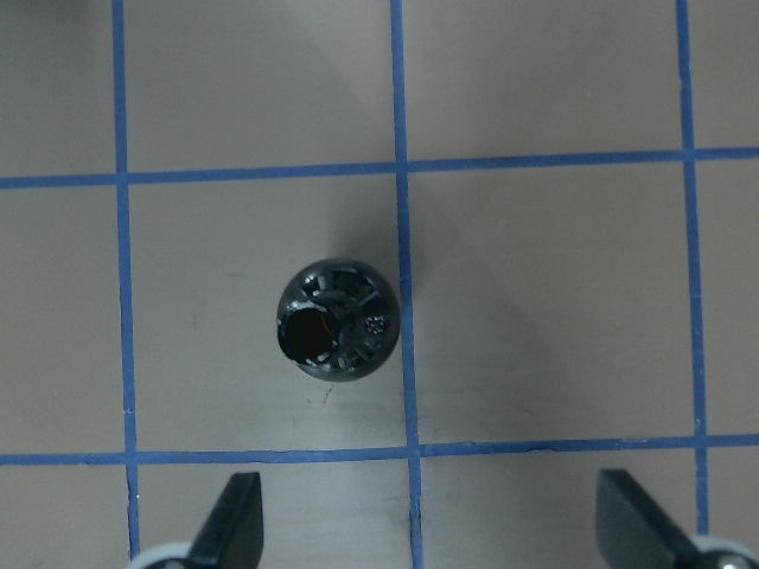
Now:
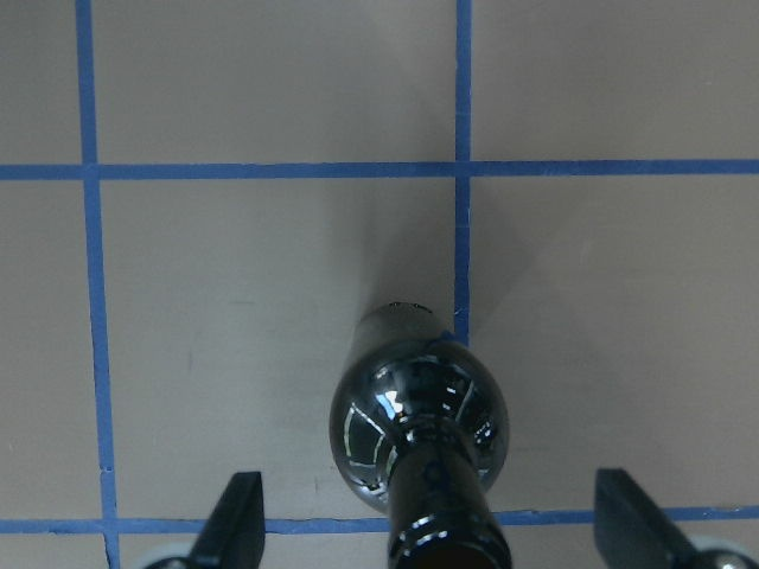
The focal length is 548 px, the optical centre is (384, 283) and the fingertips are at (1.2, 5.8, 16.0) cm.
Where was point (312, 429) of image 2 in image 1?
[289, 376]
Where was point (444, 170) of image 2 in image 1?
[387, 168]
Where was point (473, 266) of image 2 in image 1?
[413, 242]
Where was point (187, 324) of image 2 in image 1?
[193, 293]
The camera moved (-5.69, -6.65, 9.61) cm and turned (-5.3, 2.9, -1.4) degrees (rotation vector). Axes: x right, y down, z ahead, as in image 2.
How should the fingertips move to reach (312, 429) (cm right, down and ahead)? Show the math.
In image 1: (289, 376)
Lens distortion: small
Corrected for the turn = (289, 376) rotated by (5.3, -2.9, 1.4) degrees = (260, 323)
Disparity in y = 323 - 429 = -106 px
Pixels from centre = 323 - 283 = 40 px
Depth = (focal length * move down - pixels from centre * move ahead) / disparity = (548 * (-6.65) - 40 * 9.61) / (-106) = (-3644.2 - 384.4) / (-106) = -4028.6 / (-106) = 38.0 cm
Right of the camera = (x - centre x) * depth / focal length = (312 - 384) * 38.0 / 548 = -5.0 cm
Down from the camera = (y - centre y) * depth / focal length = (429 - 283) * 38.0 / 548 = 10.1 cm
From the fingertips = (right, down, depth) - fingertips = (-5.0, 10.1, 38.0) - (1.2, 5.8, 16.0) = (-6.2, 4.3, 22.0) cm
Between the fingers? no
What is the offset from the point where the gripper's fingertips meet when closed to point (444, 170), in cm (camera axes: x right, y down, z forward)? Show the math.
In image 1: (387, 168)
Lens distortion: small
Corrected for the turn = (387, 168) rotated by (5.3, -2.9, 1.4) degrees = (362, 114)
Disparity in x = 362 - 444 = -82 px
Pixels from centre = 362 - 384 = -22 px
Depth = (focal length * move right - pixels from centre * move ahead) / disparity = (548 * (-5.69) - (-22) * 9.61) / (-82) = (-3118.12 - (-211.42)) / (-82) = -2906.7 / (-82) = 35.4 cm
Right of the camera = (x - centre x) * depth / focal length = (444 - 384) * 35.4 / 548 = 3.9 cm
Down from the camera = (y - centre y) * depth / focal length = (170 - 283) * 35.4 / 548 = -7.3 cm
From the fingertips = (right, down, depth) - fingertips = (3.9, -7.3, 35.4) - (1.2, 5.8, 16.0) = (2.7, -13.1, 19.4) cm
Between the fingers? no
